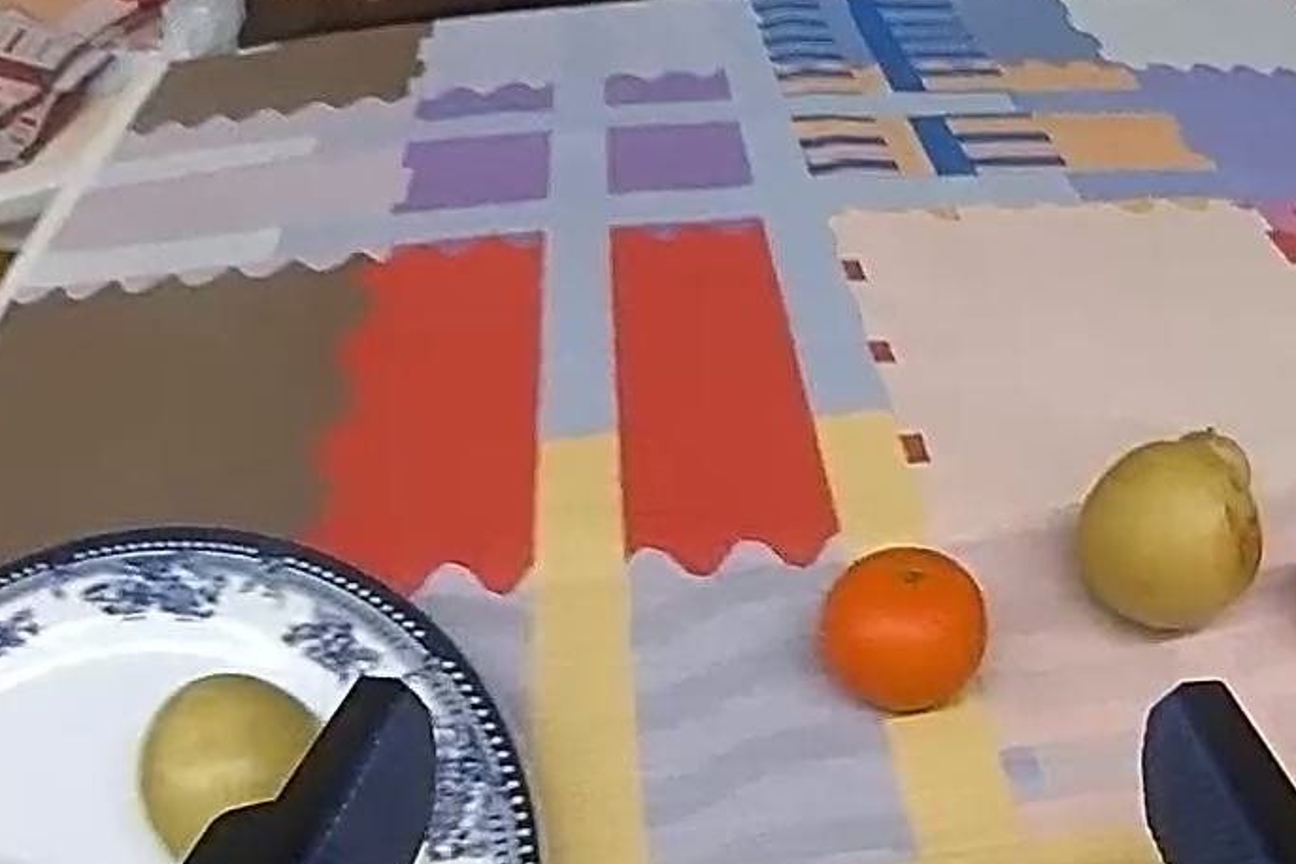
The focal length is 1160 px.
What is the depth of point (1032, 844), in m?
0.251
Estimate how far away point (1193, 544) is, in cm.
27.5
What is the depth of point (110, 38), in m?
1.170
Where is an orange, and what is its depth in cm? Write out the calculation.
Location: (900, 623)
Edge pixels: (819, 630), (985, 630)
Apparent span = 985 - 819 = 166 px
True span ≈ 3.9 cm
Distance = focal length · true span / apparent span = 1160 · 3.9 / 166 = 27.3 cm
